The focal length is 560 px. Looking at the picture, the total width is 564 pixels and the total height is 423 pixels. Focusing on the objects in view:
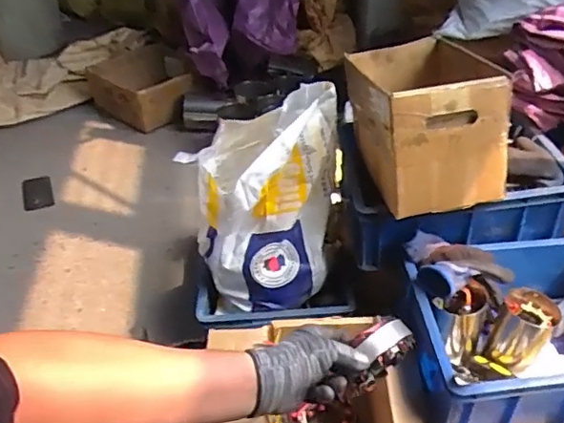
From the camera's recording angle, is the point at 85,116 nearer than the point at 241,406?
No

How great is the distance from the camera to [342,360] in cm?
60.1

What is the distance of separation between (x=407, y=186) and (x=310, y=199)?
0.196m

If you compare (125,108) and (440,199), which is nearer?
(440,199)

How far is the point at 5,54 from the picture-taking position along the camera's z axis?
213.8cm

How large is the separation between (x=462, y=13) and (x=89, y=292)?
108.5 cm

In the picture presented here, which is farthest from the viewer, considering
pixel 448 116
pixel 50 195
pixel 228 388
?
pixel 50 195

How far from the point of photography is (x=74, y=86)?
1.979 m

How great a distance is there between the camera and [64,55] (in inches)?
78.83

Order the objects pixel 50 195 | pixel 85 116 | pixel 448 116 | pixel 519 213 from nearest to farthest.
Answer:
1. pixel 448 116
2. pixel 519 213
3. pixel 50 195
4. pixel 85 116

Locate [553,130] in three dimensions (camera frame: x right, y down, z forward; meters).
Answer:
(0.547, -0.164, 1.081)

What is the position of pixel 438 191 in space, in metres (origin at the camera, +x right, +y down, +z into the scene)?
(0.242, -0.031, 0.845)

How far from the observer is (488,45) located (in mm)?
1285

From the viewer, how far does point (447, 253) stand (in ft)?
2.972

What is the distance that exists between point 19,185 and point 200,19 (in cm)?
70.3

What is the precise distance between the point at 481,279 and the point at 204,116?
1106 millimetres

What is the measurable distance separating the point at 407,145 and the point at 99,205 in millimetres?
977

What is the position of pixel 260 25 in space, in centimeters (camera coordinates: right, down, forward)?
(-6.2, -54.5, 165.4)

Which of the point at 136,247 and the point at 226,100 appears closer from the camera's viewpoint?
the point at 136,247

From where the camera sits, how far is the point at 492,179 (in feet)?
2.756

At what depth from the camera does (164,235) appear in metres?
1.382

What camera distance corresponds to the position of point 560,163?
93.9cm

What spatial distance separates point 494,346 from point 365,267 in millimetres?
254
